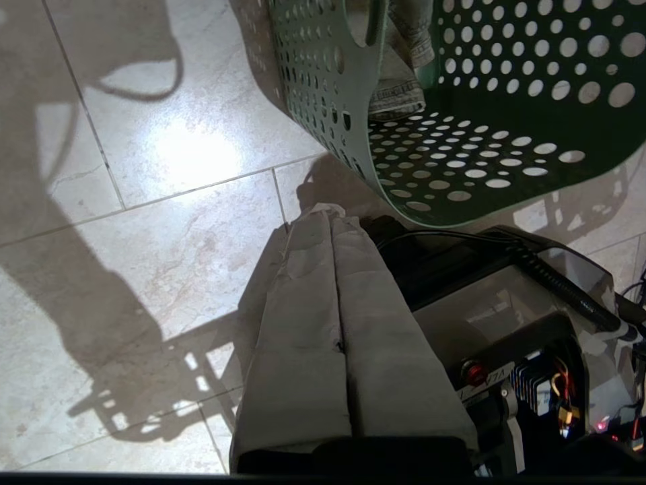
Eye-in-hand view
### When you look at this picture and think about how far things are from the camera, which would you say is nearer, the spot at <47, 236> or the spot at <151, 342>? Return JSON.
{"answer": "spot at <47, 236>"}

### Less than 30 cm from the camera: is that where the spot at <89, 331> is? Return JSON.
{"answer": false}

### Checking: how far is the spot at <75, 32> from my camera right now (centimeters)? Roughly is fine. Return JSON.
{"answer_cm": 46}

